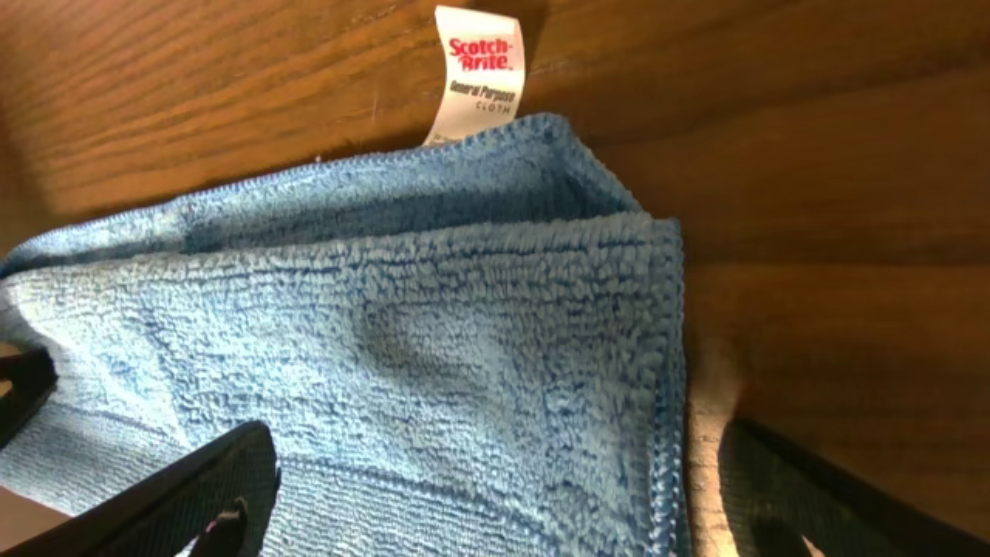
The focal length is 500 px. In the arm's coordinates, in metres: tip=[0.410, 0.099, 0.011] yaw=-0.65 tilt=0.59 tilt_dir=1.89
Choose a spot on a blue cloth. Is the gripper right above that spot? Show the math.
Blue cloth: pixel (410, 302)
Going straight down, the gripper lands at: (508, 443)
Error right in the image ≈ -0.021 m
Error up in the image ≈ 0.028 m
Image right, in the arm's axes = (cos(yaw), sin(yaw)) = (cos(-0.65), sin(-0.65)) = (0.796, -0.605)
Image up, in the arm's axes = (-sin(yaw), cos(yaw)) = (0.605, 0.796)
Move = error right * image right + error up * image up = -0.021 * (0.796, -0.605) + 0.028 * (0.605, 0.796) = (0.000, 0.035) m
Target = tip + move = (0.410, 0.099) + (0.000, 0.035) = (0.410, 0.134) m
Distance to move = sqrt(0.000^2 + 0.035^2) = 0.035 m
Lined up (within 0.02 m)? 0.035 >= 0.02, so no
